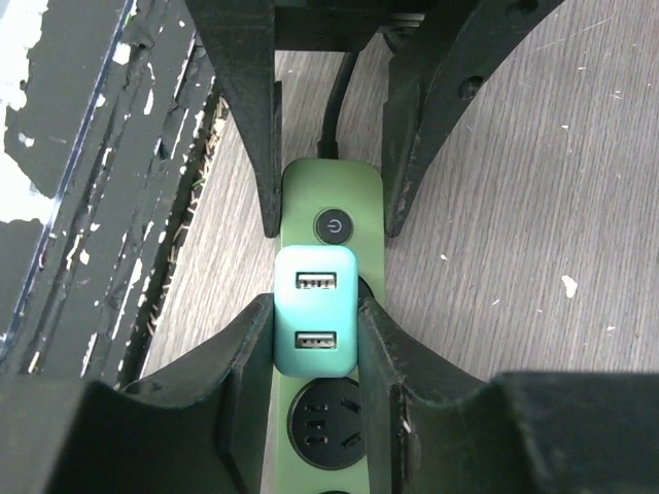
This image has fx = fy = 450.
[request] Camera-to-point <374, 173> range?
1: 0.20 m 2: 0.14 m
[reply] 1
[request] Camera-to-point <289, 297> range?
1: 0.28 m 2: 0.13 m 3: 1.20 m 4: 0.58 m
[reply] 2
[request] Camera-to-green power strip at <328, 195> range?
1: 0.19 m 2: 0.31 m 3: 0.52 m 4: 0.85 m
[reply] 1
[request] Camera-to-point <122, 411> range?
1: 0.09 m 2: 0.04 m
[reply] 2
